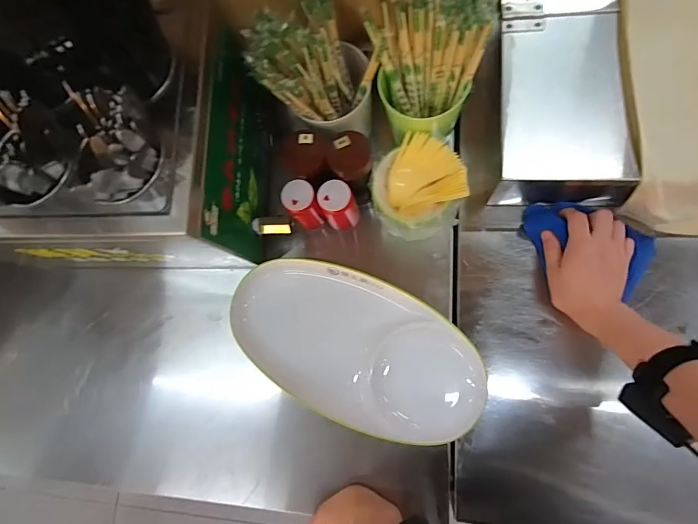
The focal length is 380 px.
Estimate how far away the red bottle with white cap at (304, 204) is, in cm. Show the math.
Endpoints: (292, 179), (307, 229)
True size ≈ 7.6 cm
Size in pixels = sqrt((307 - 292)^2 + (229 - 179)^2) = 52 px
Distance = focal length * true size / size in pixels = 380 * 7.6 / 52 = 55.5 cm
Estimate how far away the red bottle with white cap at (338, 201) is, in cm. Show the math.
Endpoints: (327, 180), (347, 229)
True size ≈ 7.5 cm
Size in pixels = sqrt((347 - 327)^2 + (229 - 180)^2) = 53 px
Distance = focal length * true size / size in pixels = 380 * 7.5 / 53 = 53.8 cm
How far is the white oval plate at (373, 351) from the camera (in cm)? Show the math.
Endpoints: (235, 289), (482, 412)
True size ≈ 39.1 cm
Size in pixels = sqrt((482 - 235)^2 + (412 - 289)^2) = 276 px
Distance = focal length * true size / size in pixels = 380 * 39.1 / 276 = 53.8 cm
